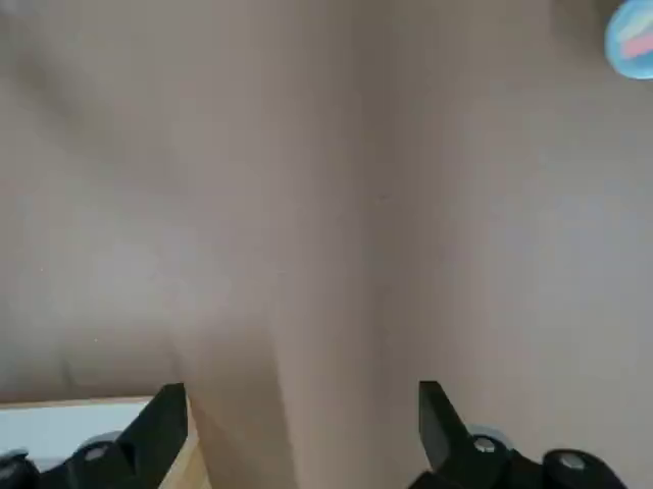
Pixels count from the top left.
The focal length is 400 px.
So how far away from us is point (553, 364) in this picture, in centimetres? Maybe 48.5 centimetres.
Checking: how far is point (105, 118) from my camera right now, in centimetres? Roughly 46.0 centimetres.
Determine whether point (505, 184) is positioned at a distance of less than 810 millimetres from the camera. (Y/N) Y
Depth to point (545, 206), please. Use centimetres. 43.6 centimetres from the camera.
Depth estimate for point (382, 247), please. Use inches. Roughly 18.4 inches.
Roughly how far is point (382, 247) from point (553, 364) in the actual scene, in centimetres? Around 26.0 centimetres, point to point.
